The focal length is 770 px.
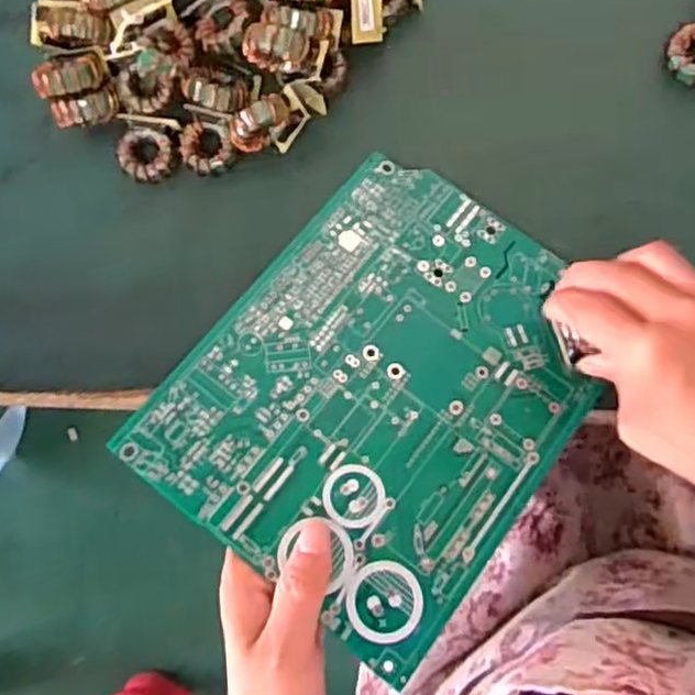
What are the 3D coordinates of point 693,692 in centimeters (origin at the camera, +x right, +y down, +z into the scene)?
(13.5, 13.5, 30.5)

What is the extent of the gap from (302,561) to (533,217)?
22.7 centimetres

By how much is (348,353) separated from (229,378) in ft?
0.202

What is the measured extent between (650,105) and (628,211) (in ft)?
0.200

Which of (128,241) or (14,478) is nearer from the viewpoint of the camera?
(128,241)

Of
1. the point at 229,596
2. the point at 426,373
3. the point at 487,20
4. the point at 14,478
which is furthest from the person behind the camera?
the point at 14,478

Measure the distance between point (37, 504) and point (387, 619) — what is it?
3.177ft

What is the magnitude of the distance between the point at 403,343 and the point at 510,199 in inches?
4.37

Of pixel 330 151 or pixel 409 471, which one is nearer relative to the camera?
pixel 409 471

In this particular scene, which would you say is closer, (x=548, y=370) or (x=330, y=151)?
(x=548, y=370)

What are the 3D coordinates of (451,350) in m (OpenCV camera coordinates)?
(0.054, 0.001, 0.402)

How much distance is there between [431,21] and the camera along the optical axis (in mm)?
446

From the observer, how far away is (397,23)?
0.448m

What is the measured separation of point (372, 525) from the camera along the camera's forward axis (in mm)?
372

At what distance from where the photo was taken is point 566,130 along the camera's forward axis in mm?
434

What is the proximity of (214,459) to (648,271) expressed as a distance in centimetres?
22.2

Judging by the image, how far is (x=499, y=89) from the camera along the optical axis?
0.441 m

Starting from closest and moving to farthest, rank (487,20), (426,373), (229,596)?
1. (229,596)
2. (426,373)
3. (487,20)

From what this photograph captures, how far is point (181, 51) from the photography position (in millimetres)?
415

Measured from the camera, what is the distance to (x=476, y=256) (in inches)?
16.52

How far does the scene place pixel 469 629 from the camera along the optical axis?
49.6cm

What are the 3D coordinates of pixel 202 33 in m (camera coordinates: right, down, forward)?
(-0.079, -0.171, 0.416)

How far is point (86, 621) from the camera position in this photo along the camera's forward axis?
1152 millimetres
